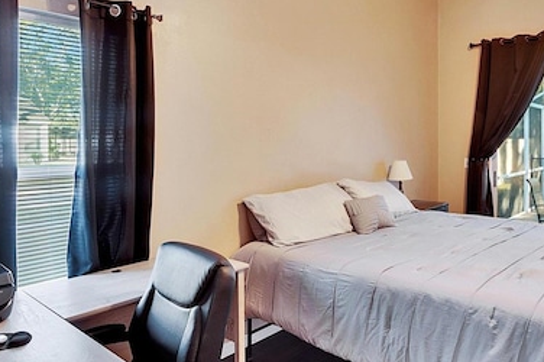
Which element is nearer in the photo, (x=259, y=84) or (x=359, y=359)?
(x=359, y=359)

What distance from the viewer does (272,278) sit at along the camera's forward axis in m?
2.58

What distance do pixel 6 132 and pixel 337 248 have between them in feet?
5.68

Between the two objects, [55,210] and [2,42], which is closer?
[2,42]

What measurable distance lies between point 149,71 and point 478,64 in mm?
3555

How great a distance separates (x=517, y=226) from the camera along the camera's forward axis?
2.89 m

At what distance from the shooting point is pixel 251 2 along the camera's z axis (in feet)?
9.64

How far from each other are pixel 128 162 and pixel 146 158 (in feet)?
0.34

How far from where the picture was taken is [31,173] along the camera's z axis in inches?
88.0

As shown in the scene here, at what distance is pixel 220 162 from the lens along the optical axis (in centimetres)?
286

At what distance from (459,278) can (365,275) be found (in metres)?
0.44

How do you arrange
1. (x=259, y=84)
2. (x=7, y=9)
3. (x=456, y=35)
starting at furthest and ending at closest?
(x=456, y=35)
(x=259, y=84)
(x=7, y=9)

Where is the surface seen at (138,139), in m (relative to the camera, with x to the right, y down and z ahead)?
(-0.70, -0.23, 2.44)

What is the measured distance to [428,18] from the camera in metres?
4.56

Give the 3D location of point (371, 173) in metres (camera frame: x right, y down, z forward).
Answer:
(0.93, -0.08, 3.97)

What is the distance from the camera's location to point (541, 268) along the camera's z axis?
2.01 m

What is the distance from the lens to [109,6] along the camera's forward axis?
88.9 inches

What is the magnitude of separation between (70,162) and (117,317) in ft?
2.64

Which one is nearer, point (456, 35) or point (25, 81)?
point (25, 81)

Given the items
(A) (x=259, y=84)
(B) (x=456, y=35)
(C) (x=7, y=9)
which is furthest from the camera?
(B) (x=456, y=35)

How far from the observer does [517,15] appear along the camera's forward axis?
407 cm

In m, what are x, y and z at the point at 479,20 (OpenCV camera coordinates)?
(2.24, -1.73, 4.35)

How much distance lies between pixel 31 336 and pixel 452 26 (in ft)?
15.4
